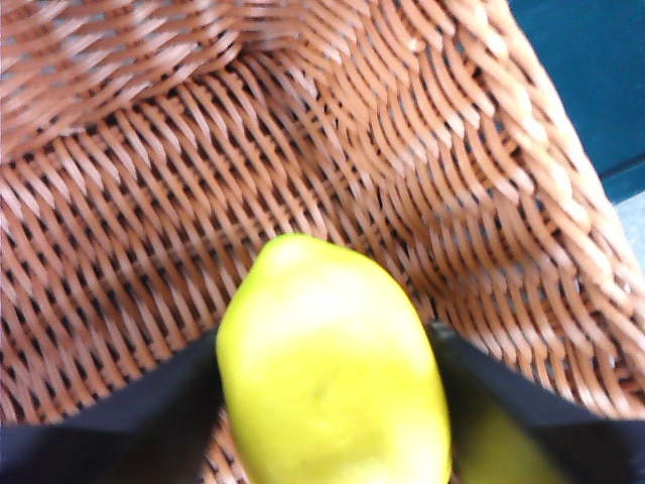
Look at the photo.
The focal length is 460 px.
[INFO] the lemon at <332, 368> depth value: 95 millimetres.
[INFO] distance camera to point <503, 211>: 119 millimetres.
[INFO] shallower of point <260, 385> and point <453, 264>: Point <260, 385>.
[INFO] point <195, 275> z distance from camera: 153 millimetres.
[INFO] measured depth of point <504, 185>: 117 millimetres.
[INFO] point <503, 211>–the lemon at <332, 368> distance: 61 millimetres.
[INFO] spatial distance point <240, 456> to point <453, 264>: 82 millimetres.
[INFO] range to point <616, 31>: 173 millimetres.
